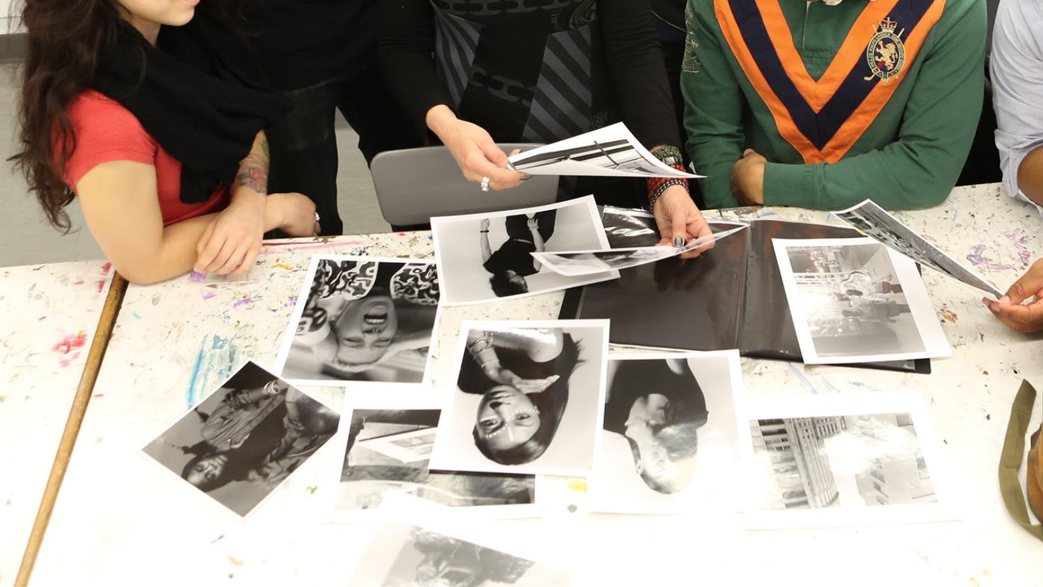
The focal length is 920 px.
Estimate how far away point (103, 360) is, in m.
1.23
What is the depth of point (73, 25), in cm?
120.1
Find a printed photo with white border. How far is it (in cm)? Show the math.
Location: (448, 552)
Endpoints: (366, 541), (568, 574)
Size in pixels = √((568 − 366)² + (574 − 541)²) = 205 px
Real size ≈ 22.3 cm
Distance = focal length × real size / size in pixels = 920 × 22.3 / 205 = 100.1 cm
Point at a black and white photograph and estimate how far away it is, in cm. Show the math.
Location: (843, 462)
Endpoints: (749, 462), (937, 458)
Size in pixels = √((937 − 749)² + (462 − 458)²) = 188 px
Real size ≈ 21.8 cm
Distance = focal length × real size / size in pixels = 920 × 21.8 / 188 = 106.7 cm
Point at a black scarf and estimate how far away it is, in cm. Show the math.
Location: (191, 97)
Endpoints: (120, 24), (248, 154)
Size in pixels = √((248 − 120)² + (154 − 24)²) = 182 px
Real size ≈ 27.5 cm
Distance = focal length × real size / size in pixels = 920 × 27.5 / 182 = 139.0 cm
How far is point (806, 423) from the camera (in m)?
1.11
